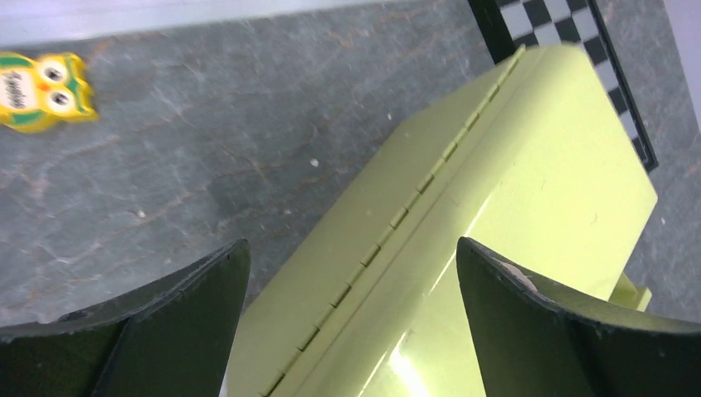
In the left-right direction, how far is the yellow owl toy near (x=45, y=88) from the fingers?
Left 23.1 cm

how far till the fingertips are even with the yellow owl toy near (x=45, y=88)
15.5 cm

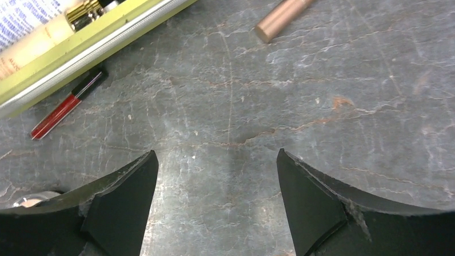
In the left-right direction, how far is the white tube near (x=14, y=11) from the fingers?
Left 18.1 cm

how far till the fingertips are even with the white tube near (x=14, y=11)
13.8 cm

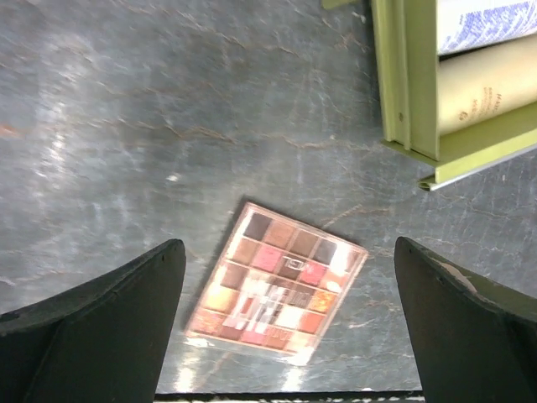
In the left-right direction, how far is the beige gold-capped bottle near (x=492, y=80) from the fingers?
Right 11.8 cm

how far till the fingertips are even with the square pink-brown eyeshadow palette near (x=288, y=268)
4.8 cm

